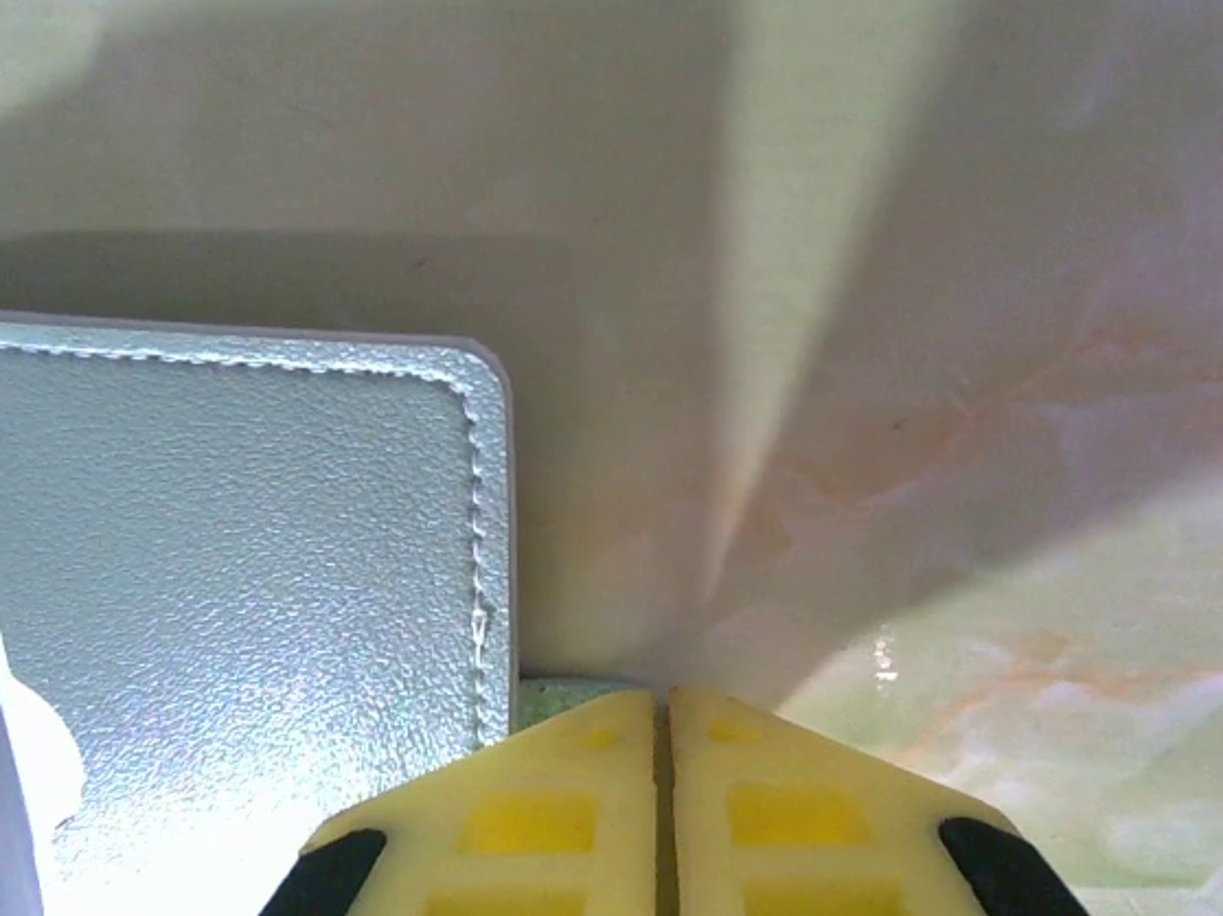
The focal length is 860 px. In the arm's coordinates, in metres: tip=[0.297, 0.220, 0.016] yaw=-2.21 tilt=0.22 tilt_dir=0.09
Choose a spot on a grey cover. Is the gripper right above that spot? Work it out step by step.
Grey cover: at (248, 533)
Spot straight below the gripper: (668, 702)
Offset right in the image ≈ -0.044 m
Offset up in the image ≈ 0.024 m
Image right, in the arm's axes = (cos(yaw), sin(yaw)) = (cos(-2.21), sin(-2.21)) = (-0.597, -0.803)
Image up, in the arm's axes = (-sin(yaw), cos(yaw)) = (0.803, -0.597)
Move = offset right × image right + offset up × image up = -0.044 × (-0.597, -0.803) + 0.024 × (0.803, -0.597) = (0.046, 0.021) m
Target = tip + move = (0.297, 0.220) + (0.046, 0.021) = (0.343, 0.241) m
Length of the move = √(0.046² + 0.021²) = 0.051 m
Lined up (within 0.02 m)? 0.051 ≥ 0.02, so no
